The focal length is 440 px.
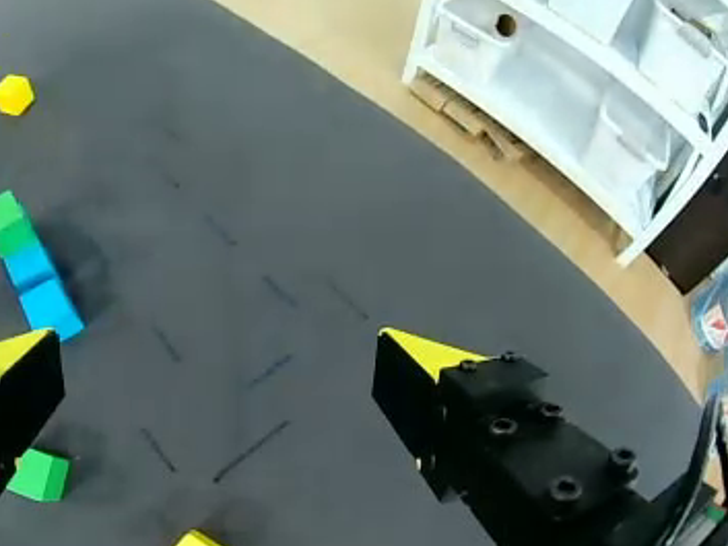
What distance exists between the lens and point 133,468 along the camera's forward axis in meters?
0.220

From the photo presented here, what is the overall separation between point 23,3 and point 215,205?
515mm

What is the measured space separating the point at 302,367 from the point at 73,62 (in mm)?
417

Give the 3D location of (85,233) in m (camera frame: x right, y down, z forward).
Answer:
(-0.209, -0.024, 0.282)

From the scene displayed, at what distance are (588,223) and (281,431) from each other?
150.6 cm

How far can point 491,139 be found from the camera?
1.481m

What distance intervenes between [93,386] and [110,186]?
170 millimetres

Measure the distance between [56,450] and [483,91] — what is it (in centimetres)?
153.9

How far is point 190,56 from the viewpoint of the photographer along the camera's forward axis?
40.7 cm

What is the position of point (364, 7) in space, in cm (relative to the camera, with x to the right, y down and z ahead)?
(6.9, -131.0, 191.1)

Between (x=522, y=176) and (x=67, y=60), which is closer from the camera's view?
(x=67, y=60)

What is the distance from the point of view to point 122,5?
438mm

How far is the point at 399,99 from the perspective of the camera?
5.165 ft

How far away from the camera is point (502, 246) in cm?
36.6

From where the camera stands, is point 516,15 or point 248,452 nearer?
point 248,452

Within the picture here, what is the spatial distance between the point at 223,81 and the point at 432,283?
0.941 ft

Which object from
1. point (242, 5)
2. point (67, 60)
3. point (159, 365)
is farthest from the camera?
point (242, 5)

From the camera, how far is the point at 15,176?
0.286 metres

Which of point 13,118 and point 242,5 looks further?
point 242,5

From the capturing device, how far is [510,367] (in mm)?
93

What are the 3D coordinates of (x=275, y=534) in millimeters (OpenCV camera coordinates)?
(-39, 160, 226)

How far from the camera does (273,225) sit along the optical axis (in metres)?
0.327

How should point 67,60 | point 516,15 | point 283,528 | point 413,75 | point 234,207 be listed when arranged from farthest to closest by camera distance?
point 413,75 → point 516,15 → point 67,60 → point 234,207 → point 283,528
